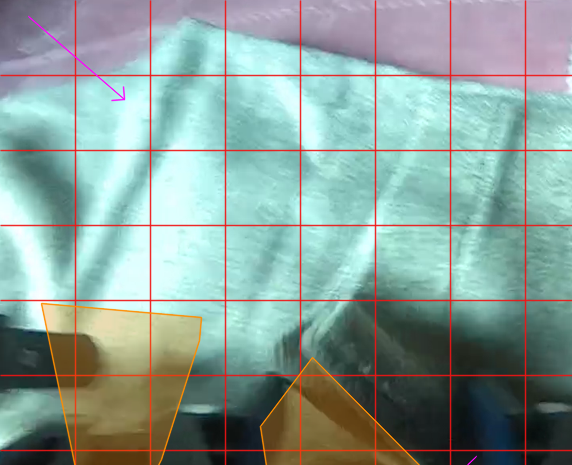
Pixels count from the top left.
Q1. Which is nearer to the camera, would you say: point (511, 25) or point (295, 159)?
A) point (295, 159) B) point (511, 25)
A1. A

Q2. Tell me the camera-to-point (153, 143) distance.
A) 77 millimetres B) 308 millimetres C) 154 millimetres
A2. B

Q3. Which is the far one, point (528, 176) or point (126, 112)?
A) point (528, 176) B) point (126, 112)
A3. B

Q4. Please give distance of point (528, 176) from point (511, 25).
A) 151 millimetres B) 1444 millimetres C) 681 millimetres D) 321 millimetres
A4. A

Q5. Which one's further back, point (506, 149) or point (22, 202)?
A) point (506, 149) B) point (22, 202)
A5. B

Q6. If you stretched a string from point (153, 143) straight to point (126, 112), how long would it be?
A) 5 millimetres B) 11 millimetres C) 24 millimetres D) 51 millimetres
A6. D

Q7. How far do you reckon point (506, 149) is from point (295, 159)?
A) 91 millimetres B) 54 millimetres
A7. A

